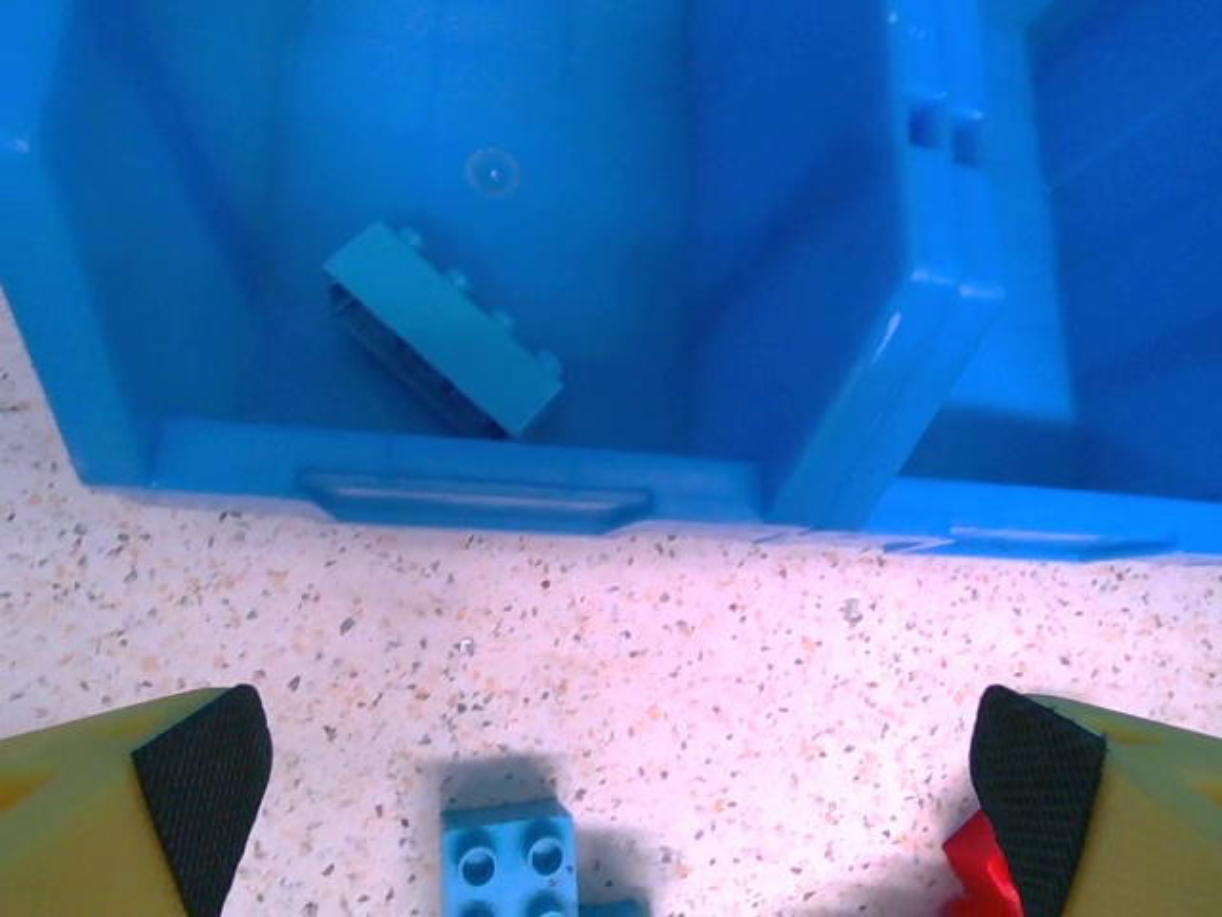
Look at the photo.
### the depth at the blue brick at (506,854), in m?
0.18

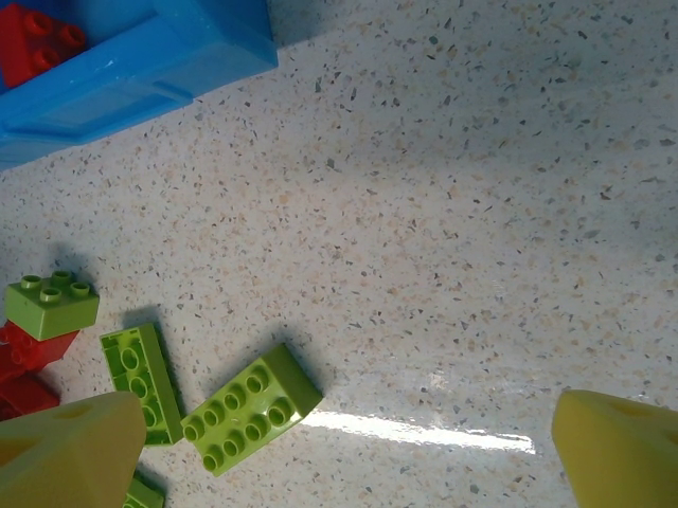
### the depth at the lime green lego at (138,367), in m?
0.22

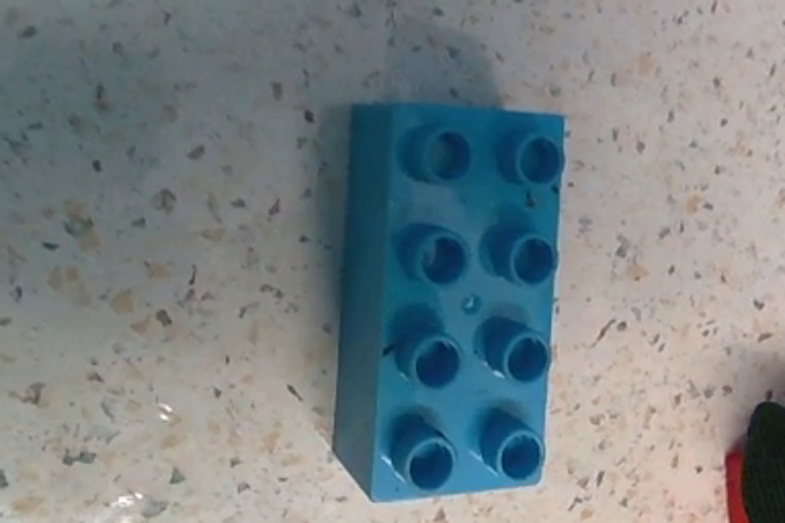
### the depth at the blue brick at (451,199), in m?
0.13

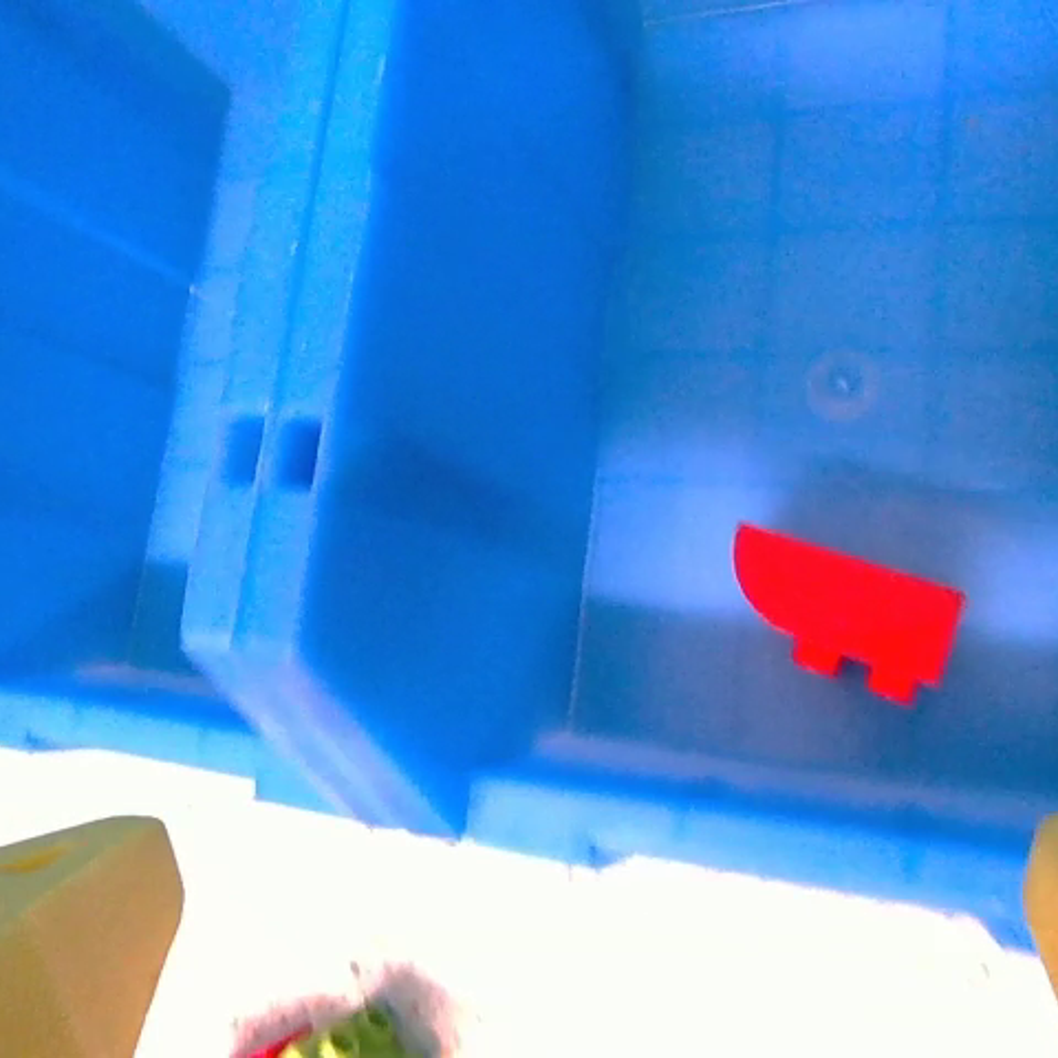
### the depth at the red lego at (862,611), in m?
0.17

